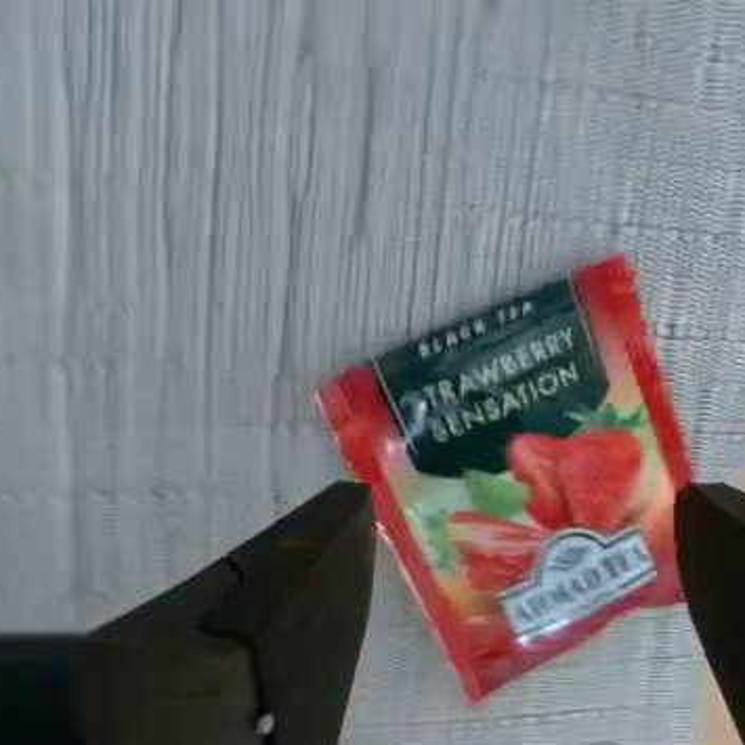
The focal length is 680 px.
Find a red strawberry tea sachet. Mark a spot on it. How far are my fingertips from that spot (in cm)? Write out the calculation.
Where the fingertips would meet: pixel (527, 496), depth ≈ 10.9 cm
Red strawberry tea sachet: pixel (504, 422), depth ≈ 13.3 cm
Forward = object depth - fingertip depth = 13.3 - 10.9 = 2.4 cm
Right of the fingertips ≈ -0.2 cm
Down from the fingertips ≈ -1.0 cm
Total distance = √(forward² + right² + down²) = √(2.4² + (-0.2)² + (-1.0)²) = 2.6 cm
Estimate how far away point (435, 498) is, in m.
0.133
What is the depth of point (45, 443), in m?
0.118
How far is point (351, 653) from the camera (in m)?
0.090
